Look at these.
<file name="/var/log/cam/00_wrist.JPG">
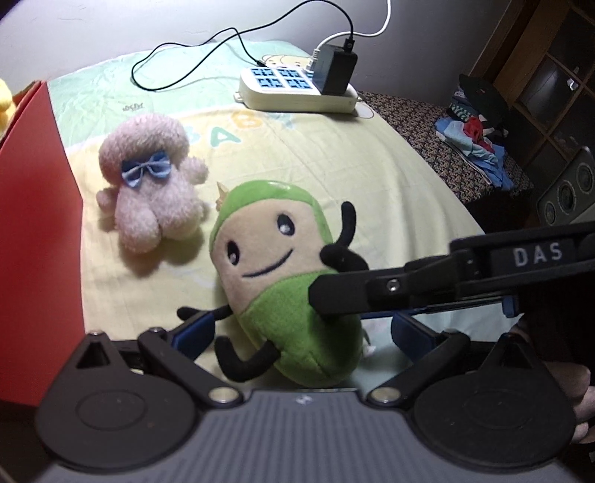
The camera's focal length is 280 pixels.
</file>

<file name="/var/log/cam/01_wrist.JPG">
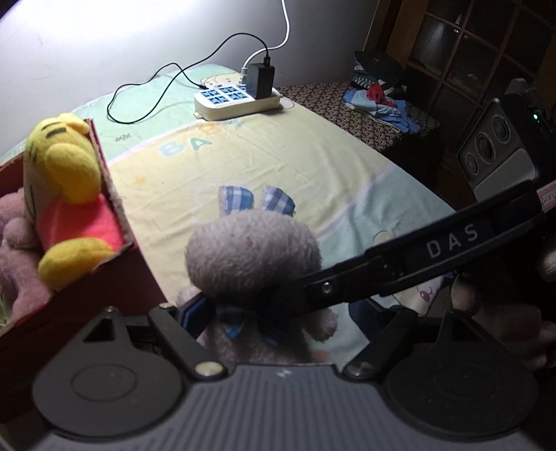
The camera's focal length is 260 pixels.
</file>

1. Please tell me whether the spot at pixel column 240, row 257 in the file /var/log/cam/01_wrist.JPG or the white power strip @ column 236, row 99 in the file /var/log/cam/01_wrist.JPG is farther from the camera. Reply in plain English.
Depth comparison of the spot at pixel column 240, row 257 in the file /var/log/cam/01_wrist.JPG and the white power strip @ column 236, row 99 in the file /var/log/cam/01_wrist.JPG: the farther is the white power strip @ column 236, row 99 in the file /var/log/cam/01_wrist.JPG.
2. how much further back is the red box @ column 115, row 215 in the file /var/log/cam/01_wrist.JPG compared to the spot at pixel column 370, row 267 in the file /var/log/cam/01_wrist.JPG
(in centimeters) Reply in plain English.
The red box @ column 115, row 215 in the file /var/log/cam/01_wrist.JPG is more remote from the camera than the spot at pixel column 370, row 267 in the file /var/log/cam/01_wrist.JPG by 4.3 centimetres.
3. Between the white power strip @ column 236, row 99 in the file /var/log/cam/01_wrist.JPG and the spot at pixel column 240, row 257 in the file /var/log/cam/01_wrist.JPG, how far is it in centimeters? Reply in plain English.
As the crow flies, the spot at pixel column 240, row 257 in the file /var/log/cam/01_wrist.JPG to the white power strip @ column 236, row 99 in the file /var/log/cam/01_wrist.JPG is 41.9 centimetres.
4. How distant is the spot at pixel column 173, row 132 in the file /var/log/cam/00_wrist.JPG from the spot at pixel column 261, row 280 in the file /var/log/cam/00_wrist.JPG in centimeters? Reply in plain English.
The segment joining the spot at pixel column 261, row 280 in the file /var/log/cam/00_wrist.JPG and the spot at pixel column 173, row 132 in the file /var/log/cam/00_wrist.JPG has a length of 14.4 centimetres.
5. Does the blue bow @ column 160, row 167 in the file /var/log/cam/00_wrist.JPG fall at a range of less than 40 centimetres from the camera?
yes
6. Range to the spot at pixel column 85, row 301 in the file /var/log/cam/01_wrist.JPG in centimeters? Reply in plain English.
Seen from the camera, the spot at pixel column 85, row 301 in the file /var/log/cam/01_wrist.JPG lies at a depth of 11.1 centimetres.
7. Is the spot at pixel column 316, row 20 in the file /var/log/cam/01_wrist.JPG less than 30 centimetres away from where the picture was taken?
no
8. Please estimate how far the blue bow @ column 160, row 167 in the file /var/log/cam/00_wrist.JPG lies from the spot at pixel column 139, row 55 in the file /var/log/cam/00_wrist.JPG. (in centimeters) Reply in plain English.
Straight-line distance, the blue bow @ column 160, row 167 in the file /var/log/cam/00_wrist.JPG to the spot at pixel column 139, row 55 in the file /var/log/cam/00_wrist.JPG: 43.7 centimetres.
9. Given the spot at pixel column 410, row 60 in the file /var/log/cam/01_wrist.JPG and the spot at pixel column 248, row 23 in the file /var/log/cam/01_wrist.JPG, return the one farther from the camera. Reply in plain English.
Between the spot at pixel column 410, row 60 in the file /var/log/cam/01_wrist.JPG and the spot at pixel column 248, row 23 in the file /var/log/cam/01_wrist.JPG, the one lying at greater depth is the spot at pixel column 410, row 60 in the file /var/log/cam/01_wrist.JPG.
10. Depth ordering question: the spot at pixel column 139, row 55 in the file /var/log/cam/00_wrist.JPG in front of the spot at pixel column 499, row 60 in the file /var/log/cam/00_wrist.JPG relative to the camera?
yes
